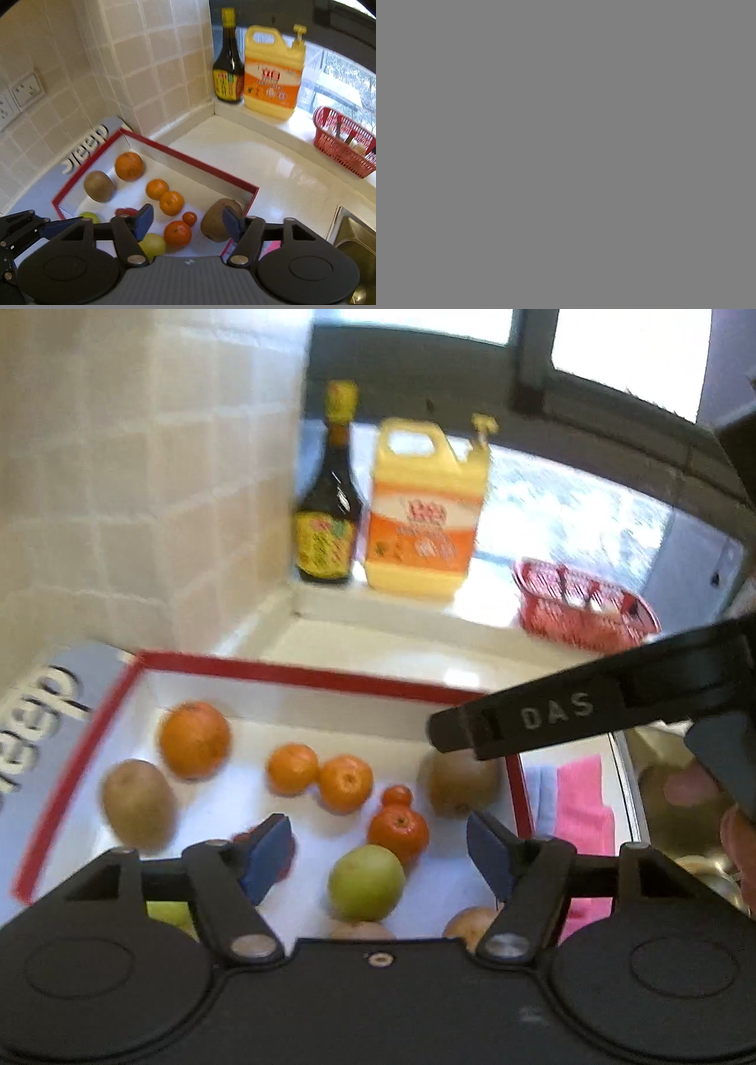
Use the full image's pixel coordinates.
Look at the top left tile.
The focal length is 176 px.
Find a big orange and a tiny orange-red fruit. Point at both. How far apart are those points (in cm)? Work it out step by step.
Big orange: at (129, 166), depth ≈ 31.2 cm
Tiny orange-red fruit: at (189, 219), depth ≈ 26.6 cm
Difference in the image plane ≈ 13.9 cm
Depth difference = 31.2 - 26.6 = 4.6 cm
Distance = sqrt(difference in the image plane^2 + depth difference^2) = sqrt(13.9^2 + 4.6^2) = 14.6 cm
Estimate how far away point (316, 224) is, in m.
0.26
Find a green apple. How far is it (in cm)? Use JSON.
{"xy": [152, 245], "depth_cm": 22.5}
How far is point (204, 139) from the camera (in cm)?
44.7
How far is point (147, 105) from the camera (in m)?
0.36
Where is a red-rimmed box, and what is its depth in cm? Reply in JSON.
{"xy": [150, 143], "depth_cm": 32.4}
